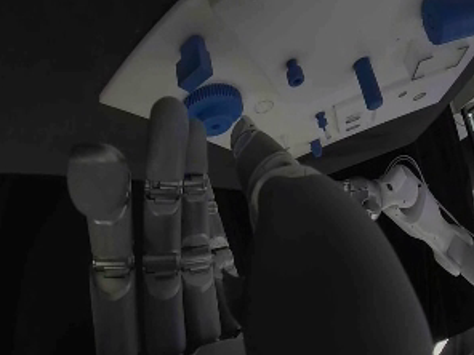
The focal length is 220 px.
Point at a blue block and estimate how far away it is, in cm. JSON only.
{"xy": [192, 67], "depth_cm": 12.1}
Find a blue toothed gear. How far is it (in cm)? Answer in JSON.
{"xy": [220, 106], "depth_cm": 18.4}
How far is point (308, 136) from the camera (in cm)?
36.0
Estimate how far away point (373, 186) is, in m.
0.484
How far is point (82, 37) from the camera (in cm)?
9.3
